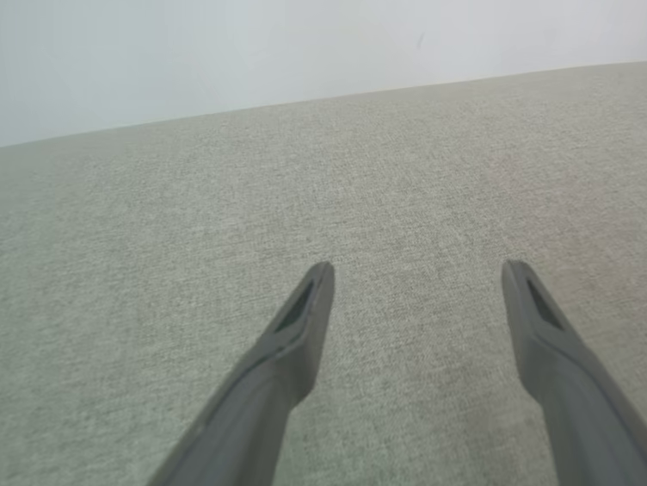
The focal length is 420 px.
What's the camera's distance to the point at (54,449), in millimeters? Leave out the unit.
137

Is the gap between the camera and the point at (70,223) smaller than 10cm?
No

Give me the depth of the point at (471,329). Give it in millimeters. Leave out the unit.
141

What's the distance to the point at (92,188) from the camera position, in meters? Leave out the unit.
0.254

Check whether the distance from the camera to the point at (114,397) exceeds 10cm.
Yes

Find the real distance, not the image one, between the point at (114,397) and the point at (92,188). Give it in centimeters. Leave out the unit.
14.5

